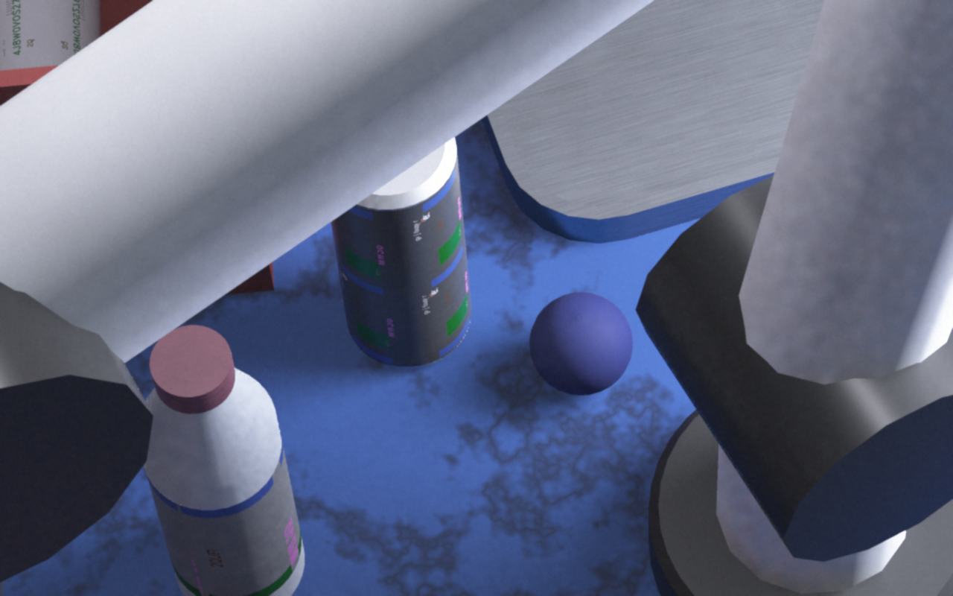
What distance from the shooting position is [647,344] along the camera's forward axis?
1404mm

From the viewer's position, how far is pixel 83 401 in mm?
871

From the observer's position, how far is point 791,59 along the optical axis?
147.0 cm

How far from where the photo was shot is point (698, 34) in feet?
4.852

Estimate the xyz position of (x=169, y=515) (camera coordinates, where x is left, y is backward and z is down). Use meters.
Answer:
(0.118, -1.280, 0.083)

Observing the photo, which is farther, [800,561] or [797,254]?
[800,561]

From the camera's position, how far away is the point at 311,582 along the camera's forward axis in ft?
4.448

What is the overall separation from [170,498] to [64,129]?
16.11 inches

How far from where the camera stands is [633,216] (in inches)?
55.74

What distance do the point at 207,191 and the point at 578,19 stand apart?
10.7 centimetres

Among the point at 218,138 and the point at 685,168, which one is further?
the point at 685,168

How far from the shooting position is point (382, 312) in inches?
53.58

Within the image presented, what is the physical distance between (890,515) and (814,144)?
191mm

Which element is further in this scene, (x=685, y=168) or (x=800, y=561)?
(x=685, y=168)

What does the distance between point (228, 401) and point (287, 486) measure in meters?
0.077

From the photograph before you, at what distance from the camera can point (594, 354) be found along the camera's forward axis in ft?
4.464

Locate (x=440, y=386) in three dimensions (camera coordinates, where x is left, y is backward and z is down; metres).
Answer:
(0.015, -1.399, 0.037)

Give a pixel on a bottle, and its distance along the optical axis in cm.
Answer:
[220, 472], 124.4 cm
